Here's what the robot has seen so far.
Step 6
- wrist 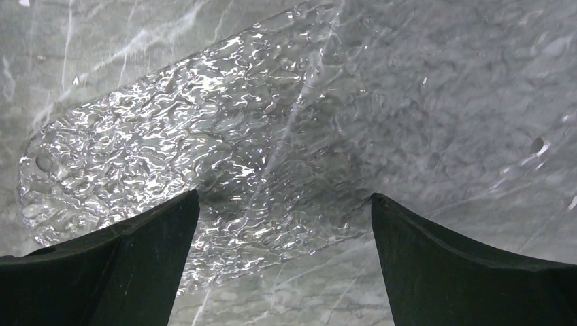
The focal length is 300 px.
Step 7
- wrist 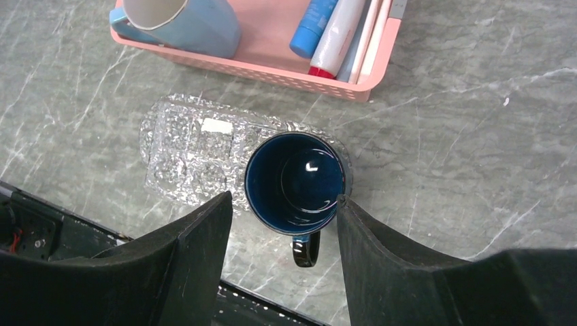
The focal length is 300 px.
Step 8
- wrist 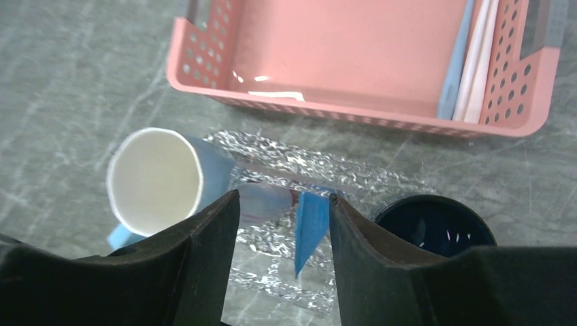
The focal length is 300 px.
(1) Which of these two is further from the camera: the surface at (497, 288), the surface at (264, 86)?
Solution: The surface at (264, 86)
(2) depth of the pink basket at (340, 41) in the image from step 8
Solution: 31.2 centimetres
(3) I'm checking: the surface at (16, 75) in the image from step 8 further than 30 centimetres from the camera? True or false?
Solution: True
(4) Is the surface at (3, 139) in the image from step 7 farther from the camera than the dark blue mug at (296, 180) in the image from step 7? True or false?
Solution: True
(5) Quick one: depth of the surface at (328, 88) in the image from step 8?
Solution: 31.2 centimetres
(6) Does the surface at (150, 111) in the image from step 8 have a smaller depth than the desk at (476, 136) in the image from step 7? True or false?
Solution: False
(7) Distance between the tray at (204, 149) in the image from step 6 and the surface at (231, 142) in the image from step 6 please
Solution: 1.4 centimetres
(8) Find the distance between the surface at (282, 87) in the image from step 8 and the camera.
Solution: 32.2 centimetres
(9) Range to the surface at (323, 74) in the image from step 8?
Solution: 31.4 centimetres
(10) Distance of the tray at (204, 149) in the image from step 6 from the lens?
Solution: 14.6 centimetres
